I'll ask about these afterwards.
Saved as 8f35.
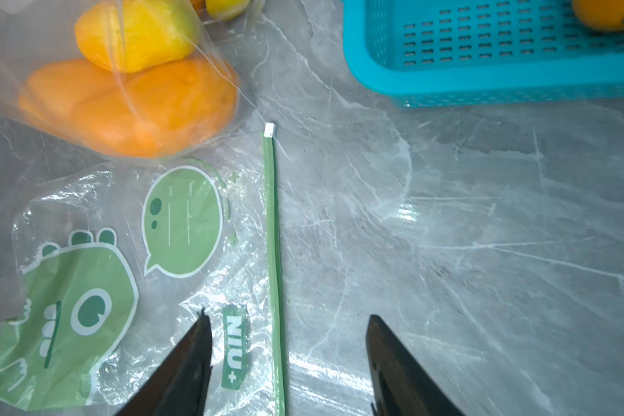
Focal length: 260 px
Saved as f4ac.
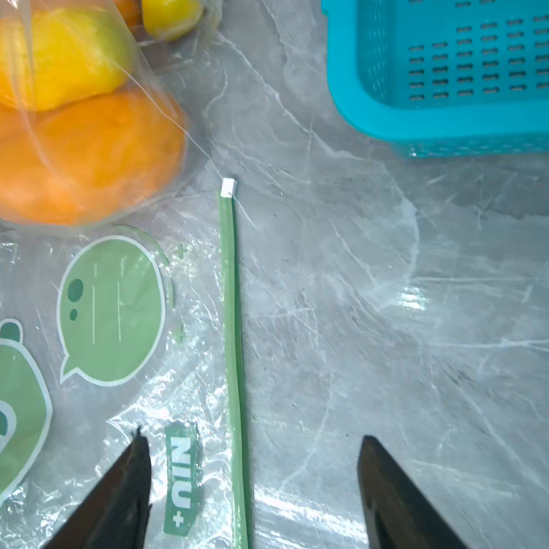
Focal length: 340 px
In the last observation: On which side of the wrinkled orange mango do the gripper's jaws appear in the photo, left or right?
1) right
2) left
1) right
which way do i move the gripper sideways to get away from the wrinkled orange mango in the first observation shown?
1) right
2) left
1) right
